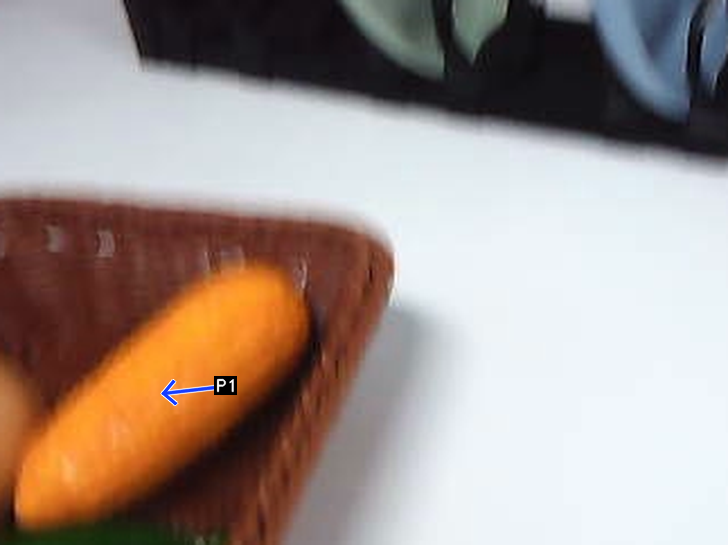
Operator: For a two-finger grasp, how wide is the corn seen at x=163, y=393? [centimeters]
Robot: 5
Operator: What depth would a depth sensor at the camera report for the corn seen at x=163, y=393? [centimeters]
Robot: 34
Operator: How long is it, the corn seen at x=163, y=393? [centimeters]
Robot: 13
